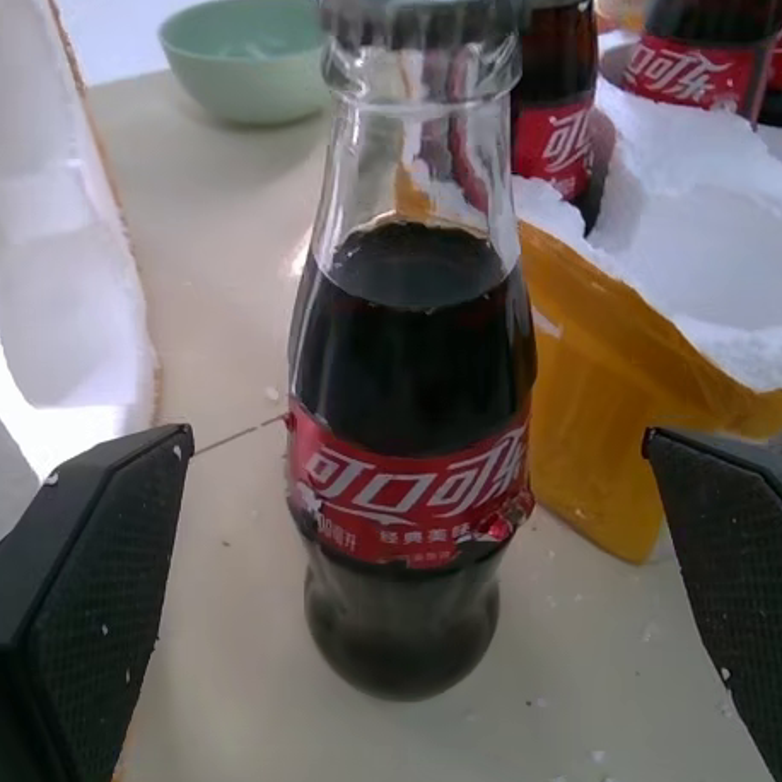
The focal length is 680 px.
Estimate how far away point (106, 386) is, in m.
0.220
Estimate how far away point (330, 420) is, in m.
0.131
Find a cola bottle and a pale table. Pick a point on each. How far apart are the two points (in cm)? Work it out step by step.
Cola bottle: pixel (412, 444), depth ~ 12.8 cm
Pale table: pixel (222, 666), depth ~ 20.2 cm
Difference across the image ~ 8.8 cm
Depth difference = 20.2 - 12.8 = 7.4 cm
Total distance = sqrt(difference across the image**2 + depth difference**2) = sqrt(8.8**2 + 7.4**2) = 11.5 cm
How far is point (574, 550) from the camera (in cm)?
22.4
